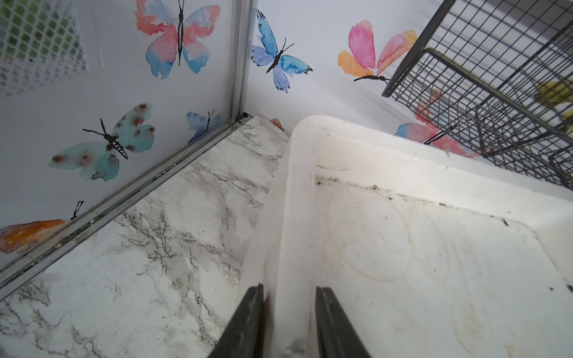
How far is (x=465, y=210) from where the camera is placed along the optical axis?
0.523 ft

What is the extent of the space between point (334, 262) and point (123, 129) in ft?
1.246

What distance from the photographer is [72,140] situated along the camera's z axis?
27.2 cm

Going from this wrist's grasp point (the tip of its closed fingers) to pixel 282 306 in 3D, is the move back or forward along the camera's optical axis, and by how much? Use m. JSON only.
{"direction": "back", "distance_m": 0.026}

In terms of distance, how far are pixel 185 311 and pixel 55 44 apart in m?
0.323

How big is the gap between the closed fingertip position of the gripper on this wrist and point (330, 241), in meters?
0.038

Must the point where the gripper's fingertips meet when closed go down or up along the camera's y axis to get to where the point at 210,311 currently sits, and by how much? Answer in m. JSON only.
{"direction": "down", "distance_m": 0.117}

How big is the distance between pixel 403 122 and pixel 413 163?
11.71 inches

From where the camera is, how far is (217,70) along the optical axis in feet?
1.366

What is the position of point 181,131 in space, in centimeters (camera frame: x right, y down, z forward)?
(-22.8, -10.1, 42.3)

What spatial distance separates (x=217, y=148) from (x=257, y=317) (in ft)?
1.294

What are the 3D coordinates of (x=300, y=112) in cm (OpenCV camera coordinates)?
(2.6, -15.0, 46.3)

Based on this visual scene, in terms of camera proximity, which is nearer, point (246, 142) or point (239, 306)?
point (239, 306)

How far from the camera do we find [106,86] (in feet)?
0.896

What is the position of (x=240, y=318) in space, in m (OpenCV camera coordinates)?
(-0.017, 0.044, 0.070)

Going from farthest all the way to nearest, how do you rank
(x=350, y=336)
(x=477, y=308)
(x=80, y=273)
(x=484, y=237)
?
1. (x=80, y=273)
2. (x=484, y=237)
3. (x=477, y=308)
4. (x=350, y=336)

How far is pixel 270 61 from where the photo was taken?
42.0cm

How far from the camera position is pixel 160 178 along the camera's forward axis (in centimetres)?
36.9

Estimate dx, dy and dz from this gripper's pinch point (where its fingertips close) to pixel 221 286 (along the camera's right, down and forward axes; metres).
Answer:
(-0.100, 0.094, 0.203)

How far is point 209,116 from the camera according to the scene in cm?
47.0

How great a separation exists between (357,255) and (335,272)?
0.060 feet

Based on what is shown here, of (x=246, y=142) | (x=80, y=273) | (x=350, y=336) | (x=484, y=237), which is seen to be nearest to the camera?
(x=350, y=336)

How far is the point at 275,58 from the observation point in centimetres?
41.2

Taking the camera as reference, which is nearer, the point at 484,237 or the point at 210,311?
the point at 484,237

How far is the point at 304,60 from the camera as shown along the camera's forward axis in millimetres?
388

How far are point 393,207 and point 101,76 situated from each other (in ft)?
1.217

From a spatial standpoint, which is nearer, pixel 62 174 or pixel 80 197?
pixel 62 174
